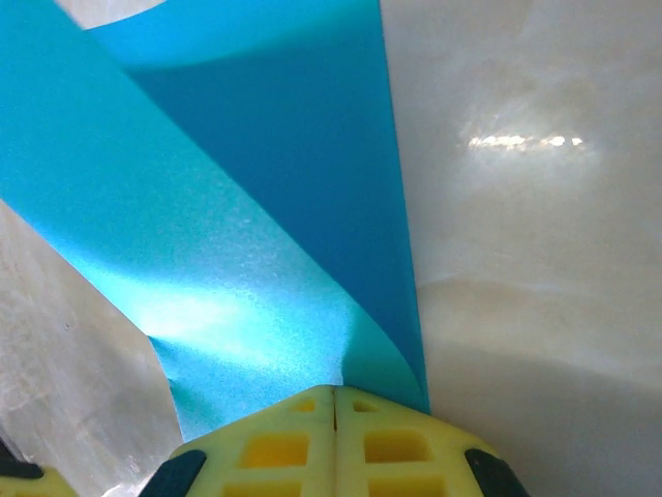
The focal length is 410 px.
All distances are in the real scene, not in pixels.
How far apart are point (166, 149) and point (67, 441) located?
0.245m

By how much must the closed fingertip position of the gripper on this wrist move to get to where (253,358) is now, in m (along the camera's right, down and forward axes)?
(-0.020, -0.008, 0.010)

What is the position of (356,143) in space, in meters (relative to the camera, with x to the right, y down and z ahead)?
(0.004, -0.019, 0.069)

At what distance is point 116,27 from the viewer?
9.3 cm

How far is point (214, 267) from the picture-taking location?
101mm

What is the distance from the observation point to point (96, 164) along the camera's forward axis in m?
0.112

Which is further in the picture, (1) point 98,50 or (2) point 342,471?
(1) point 98,50

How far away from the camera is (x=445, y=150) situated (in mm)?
64

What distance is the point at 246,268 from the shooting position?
9.4 cm

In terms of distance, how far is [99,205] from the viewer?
119mm

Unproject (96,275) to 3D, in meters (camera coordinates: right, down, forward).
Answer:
(-0.082, 0.008, 0.141)

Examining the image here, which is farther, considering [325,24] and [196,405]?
[196,405]

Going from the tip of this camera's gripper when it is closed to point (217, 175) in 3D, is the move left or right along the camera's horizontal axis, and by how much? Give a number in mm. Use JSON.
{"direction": "left", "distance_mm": 26}

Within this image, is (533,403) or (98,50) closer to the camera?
(533,403)

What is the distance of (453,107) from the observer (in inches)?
2.43

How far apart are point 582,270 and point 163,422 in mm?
154

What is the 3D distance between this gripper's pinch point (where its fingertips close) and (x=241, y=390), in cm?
3.2

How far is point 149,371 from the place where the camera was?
0.497 ft

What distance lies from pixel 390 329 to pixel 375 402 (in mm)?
16

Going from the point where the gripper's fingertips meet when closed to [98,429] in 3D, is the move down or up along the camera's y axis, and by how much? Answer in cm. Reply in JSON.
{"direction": "down", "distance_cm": 5.5}

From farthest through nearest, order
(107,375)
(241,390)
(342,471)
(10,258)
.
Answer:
1. (10,258)
2. (107,375)
3. (241,390)
4. (342,471)

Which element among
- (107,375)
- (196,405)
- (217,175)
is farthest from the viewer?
(107,375)

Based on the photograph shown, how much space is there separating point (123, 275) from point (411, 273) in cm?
9.7

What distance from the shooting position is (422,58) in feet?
0.205

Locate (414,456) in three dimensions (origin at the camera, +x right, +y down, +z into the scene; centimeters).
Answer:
(1.5, 3.6, 7.1)

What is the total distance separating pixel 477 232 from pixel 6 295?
0.961 feet
